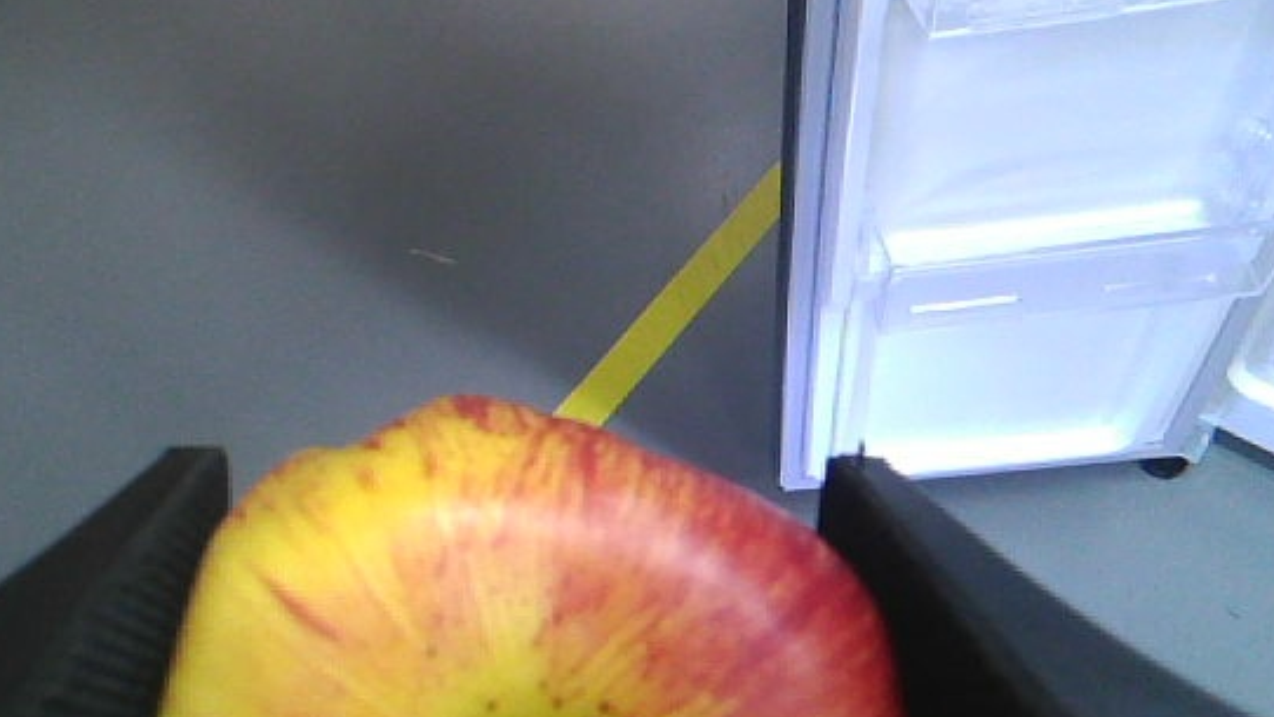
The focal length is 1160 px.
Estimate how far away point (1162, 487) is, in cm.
117.8
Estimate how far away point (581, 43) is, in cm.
177.1
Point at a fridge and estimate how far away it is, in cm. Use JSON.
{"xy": [1037, 64], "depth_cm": 71.6}
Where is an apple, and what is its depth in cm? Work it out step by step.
Position in the image: (494, 624)
Opposite edges: (186, 621), (880, 621)
Apparent span = 880 - 186 = 694 px
Physical span: about 5.6 cm
Distance = focal length * physical span / apparent span = 1160 * 5.6 / 694 = 9.4 cm
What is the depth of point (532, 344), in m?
1.404
